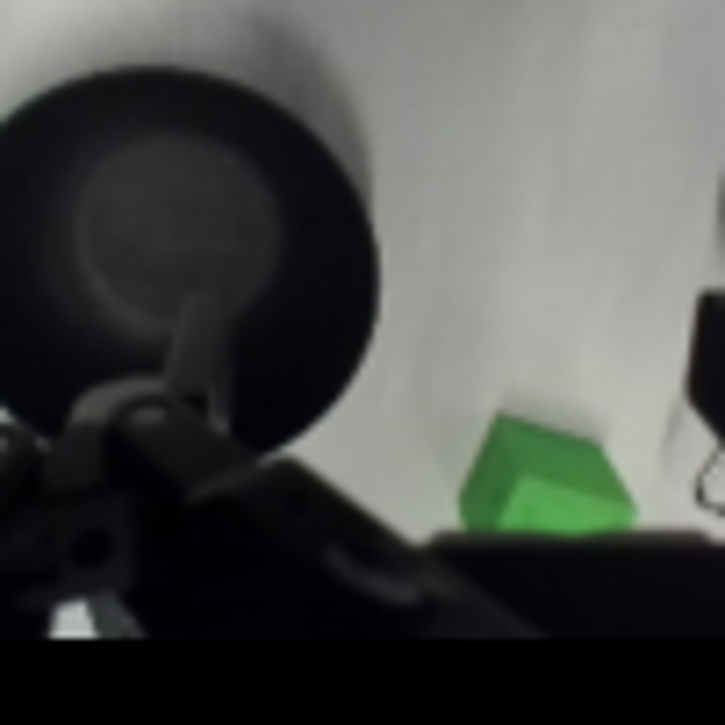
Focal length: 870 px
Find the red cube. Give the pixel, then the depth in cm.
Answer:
not in the image
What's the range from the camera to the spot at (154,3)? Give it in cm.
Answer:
35.0
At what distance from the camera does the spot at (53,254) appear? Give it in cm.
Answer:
39.0
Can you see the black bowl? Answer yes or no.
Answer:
yes
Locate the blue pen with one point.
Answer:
not visible
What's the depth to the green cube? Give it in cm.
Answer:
41.6
